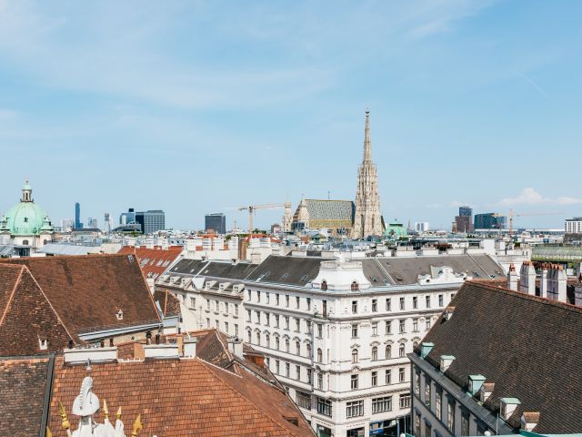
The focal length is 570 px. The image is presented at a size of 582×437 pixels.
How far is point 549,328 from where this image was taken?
26.8m

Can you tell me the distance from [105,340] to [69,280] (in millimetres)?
6477

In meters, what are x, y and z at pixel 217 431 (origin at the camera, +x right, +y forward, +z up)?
(-2.71, 20.87, -7.91)

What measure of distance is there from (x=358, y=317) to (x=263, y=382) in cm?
2932

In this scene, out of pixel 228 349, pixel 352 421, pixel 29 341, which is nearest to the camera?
pixel 29 341

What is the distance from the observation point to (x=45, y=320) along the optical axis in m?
33.7

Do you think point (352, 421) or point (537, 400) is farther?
point (352, 421)

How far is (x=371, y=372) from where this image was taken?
59.5 meters

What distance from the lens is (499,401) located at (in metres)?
25.2

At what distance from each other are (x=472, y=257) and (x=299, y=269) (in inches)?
977

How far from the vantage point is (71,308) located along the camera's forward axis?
42.0 metres

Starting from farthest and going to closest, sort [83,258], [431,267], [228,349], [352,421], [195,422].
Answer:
[431,267] > [352,421] > [83,258] > [228,349] > [195,422]

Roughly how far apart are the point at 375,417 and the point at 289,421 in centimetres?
3811

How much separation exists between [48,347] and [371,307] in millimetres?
36375

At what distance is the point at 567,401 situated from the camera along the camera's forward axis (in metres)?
21.5

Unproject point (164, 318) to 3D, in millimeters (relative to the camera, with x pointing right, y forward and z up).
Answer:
(-10950, 48774, -8609)

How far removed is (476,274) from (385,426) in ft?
76.1

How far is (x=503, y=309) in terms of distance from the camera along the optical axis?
32673 mm

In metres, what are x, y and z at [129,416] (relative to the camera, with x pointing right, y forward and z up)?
(-6.09, 21.21, -7.47)

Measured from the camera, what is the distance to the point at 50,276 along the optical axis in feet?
145

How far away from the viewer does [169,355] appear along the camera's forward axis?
24958 millimetres
